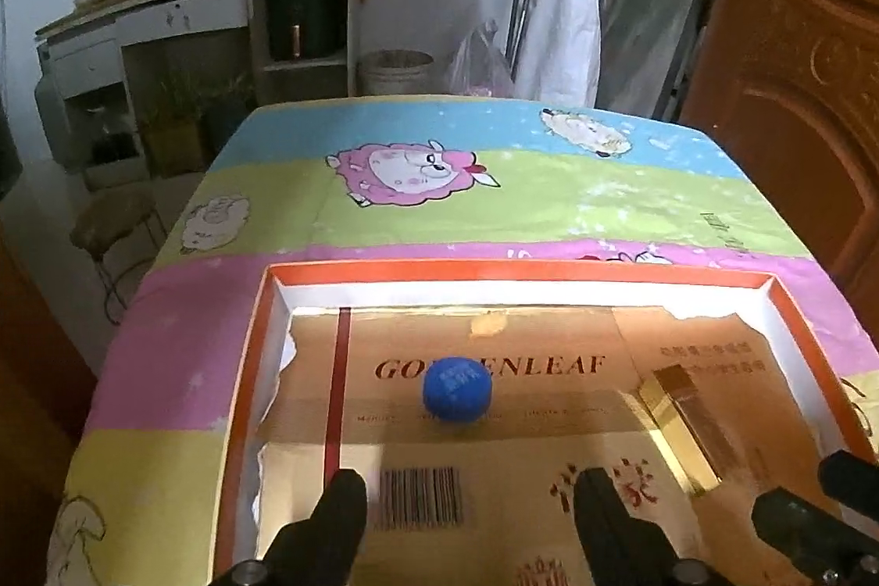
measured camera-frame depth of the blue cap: 20.3 centimeters
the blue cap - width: 3.0 centimeters
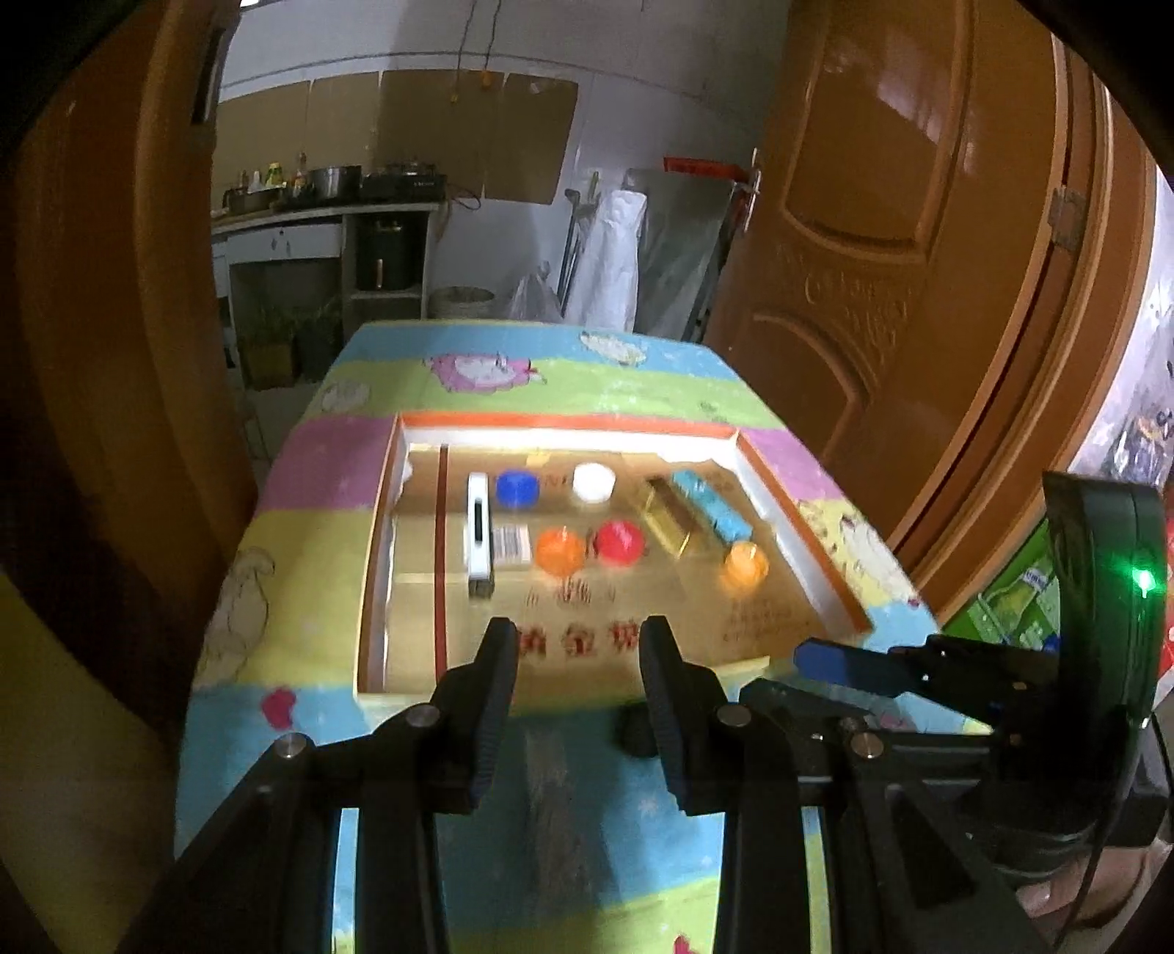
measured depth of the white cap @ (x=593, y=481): 32.6 centimeters
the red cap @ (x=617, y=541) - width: 3.1 centimeters
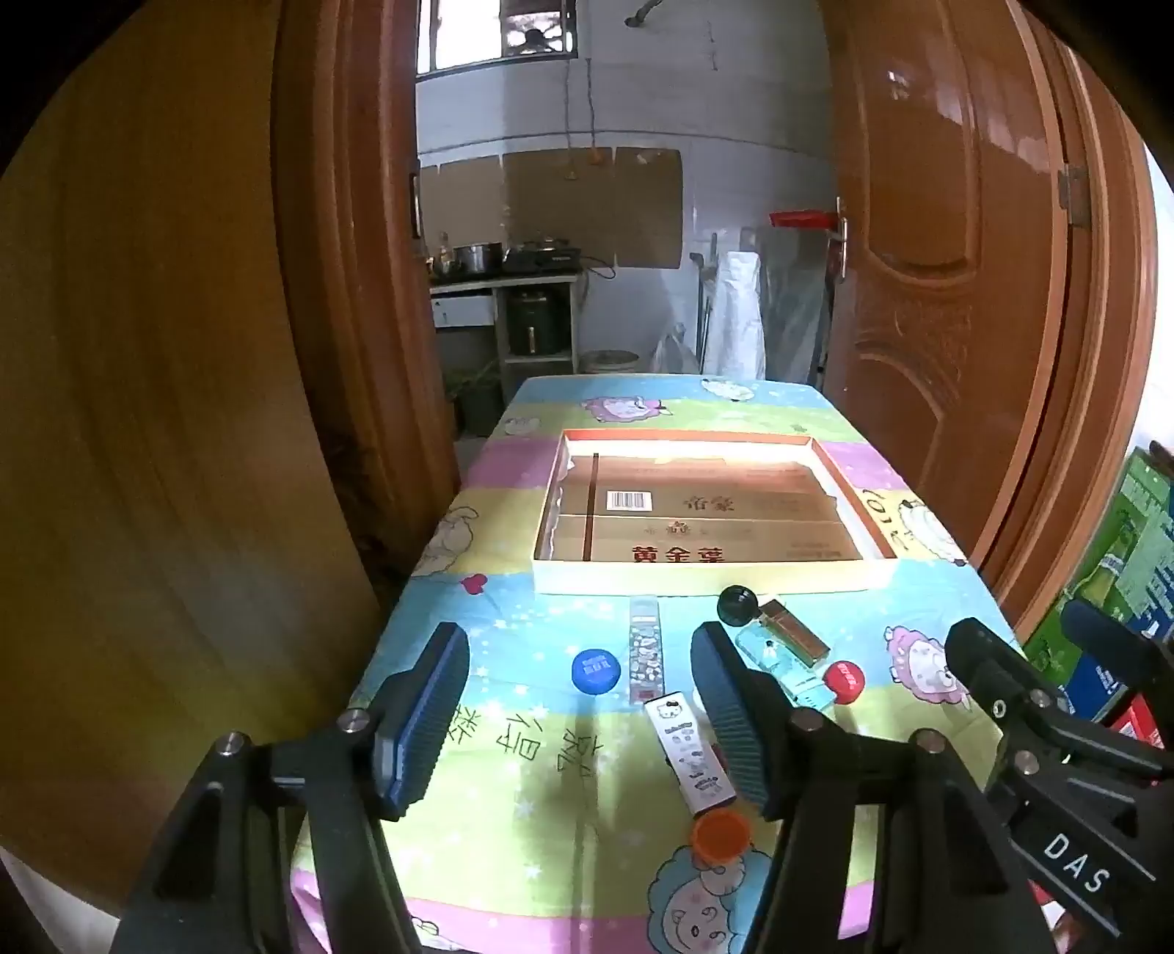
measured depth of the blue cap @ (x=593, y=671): 26.7 centimeters
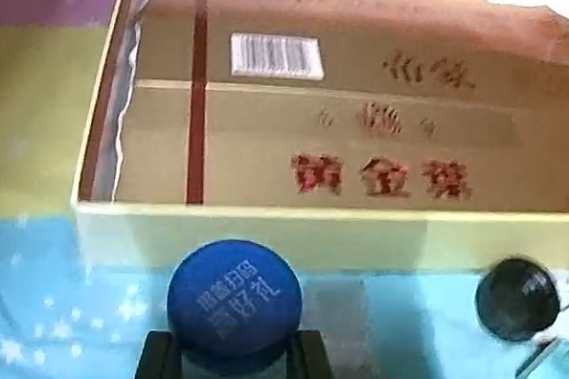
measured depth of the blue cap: 12.2 centimeters
